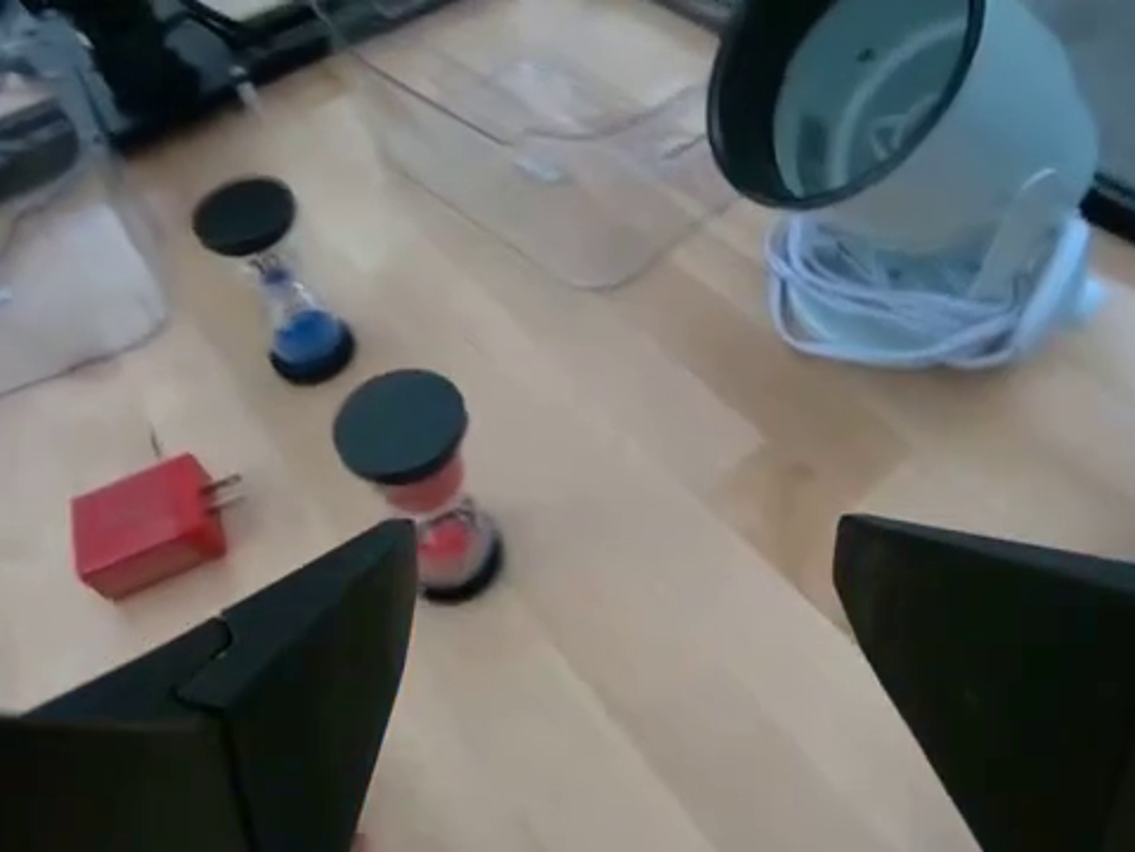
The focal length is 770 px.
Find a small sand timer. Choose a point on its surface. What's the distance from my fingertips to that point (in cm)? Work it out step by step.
Where the fingertips would meet: pixel (639, 555), depth ≈ 10.9 cm
Small sand timer: pixel (244, 214), depth ≈ 34.2 cm
Forward = object depth - fingertip depth = 34.2 - 10.9 = 23.3 cm
Right of the fingertips ≈ -15.4 cm
Down from the fingertips ≈ -11.2 cm
Total distance = √(forward² + right² + down²) = √(23.3² + (-15.4)² + (-11.2)²) = 30.1 cm
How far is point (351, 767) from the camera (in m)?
0.08
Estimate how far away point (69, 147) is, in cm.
54.1
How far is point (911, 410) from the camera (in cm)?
36.8
